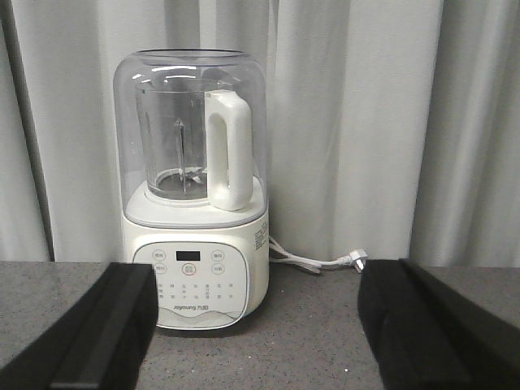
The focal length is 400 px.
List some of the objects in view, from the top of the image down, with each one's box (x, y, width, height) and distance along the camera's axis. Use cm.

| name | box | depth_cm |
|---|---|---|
| gray curtain | [0, 0, 520, 266] | 64.9 |
| white blender | [114, 50, 155, 280] | 52.5 |

